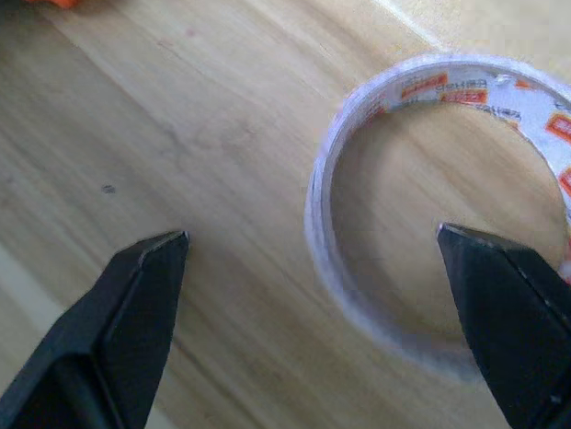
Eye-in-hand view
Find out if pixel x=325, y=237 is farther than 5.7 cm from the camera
yep
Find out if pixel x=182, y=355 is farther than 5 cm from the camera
yep
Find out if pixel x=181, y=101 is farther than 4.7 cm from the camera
yep
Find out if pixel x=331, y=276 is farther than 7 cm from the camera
yep
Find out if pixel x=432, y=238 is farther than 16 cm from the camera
nope
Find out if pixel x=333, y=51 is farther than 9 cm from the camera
yep
